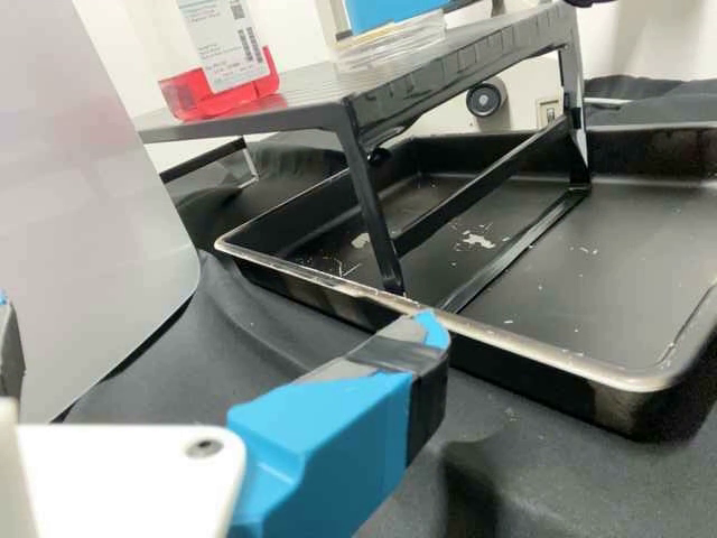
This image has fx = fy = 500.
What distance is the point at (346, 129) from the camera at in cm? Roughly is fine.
24 cm
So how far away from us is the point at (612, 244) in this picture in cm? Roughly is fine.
34 cm
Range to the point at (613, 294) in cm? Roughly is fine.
30 cm
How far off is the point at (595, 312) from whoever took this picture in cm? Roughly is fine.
29 cm
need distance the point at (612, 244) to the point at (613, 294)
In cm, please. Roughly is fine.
6 cm
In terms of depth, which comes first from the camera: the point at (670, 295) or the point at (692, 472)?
the point at (692, 472)
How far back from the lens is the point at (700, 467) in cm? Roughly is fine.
19 cm
